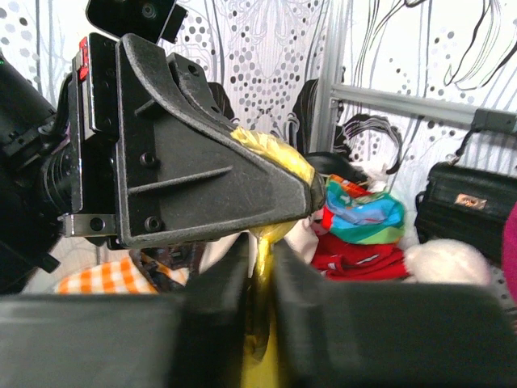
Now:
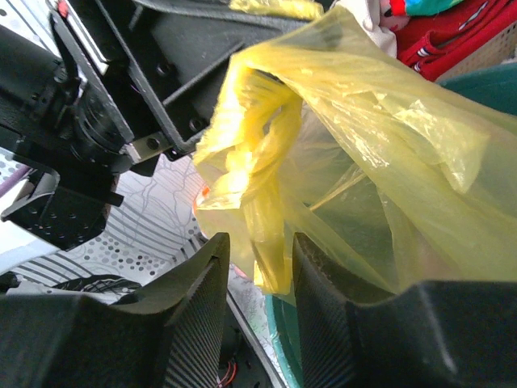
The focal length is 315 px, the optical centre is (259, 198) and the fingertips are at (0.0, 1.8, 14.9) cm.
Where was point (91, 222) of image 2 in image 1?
[10, 281]
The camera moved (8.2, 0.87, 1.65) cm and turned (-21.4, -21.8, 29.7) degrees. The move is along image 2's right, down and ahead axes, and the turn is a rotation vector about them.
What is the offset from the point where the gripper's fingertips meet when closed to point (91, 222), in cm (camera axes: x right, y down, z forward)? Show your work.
In image 1: (10, 281)
Lens distortion: small
Without the rotation = (10, 281) rotated by (21.4, 21.8, -29.7) degrees = (200, 222)
Parallax in x = 200 - 91 = 109 px
Pixels from centre = 200 - 259 = -59 px
Depth = (focal length * move right - pixels from centre * move ahead) / parallax = (315 * 8.2 - (-59) * 1.65) / 109 = (2583 - (-97.35)) / 109 = 2680.35 / 109 = 24.6 cm
Right of the camera ~ -13.3 cm
Down from the camera ~ 1.9 cm
From the fingertips = (right, down, depth) - fingertips = (-13.3, 1.9, 24.6) - (0.0, 1.8, 14.9) = (-13.3, 0.1, 9.7) cm
Would the fingertips close on that exact spot? no
